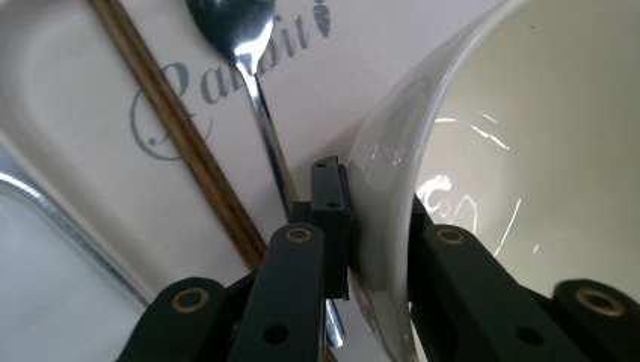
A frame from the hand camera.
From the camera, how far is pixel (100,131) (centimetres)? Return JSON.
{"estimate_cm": 11.5}
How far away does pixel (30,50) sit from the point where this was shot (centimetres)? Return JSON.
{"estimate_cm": 10.5}
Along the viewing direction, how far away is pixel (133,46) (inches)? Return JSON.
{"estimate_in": 4.5}
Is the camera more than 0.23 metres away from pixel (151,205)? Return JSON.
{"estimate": false}
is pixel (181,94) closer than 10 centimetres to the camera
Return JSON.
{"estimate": false}
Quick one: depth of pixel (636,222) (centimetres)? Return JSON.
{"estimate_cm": 14.6}
